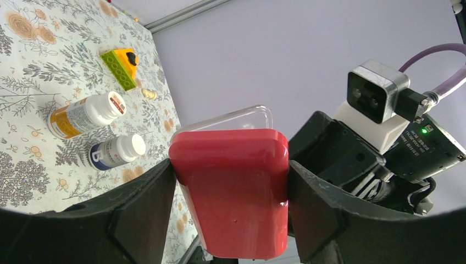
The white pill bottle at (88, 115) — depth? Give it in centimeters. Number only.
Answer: 34
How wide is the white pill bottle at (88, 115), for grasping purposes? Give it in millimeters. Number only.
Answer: 46
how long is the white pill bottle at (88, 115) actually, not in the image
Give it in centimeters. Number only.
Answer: 12
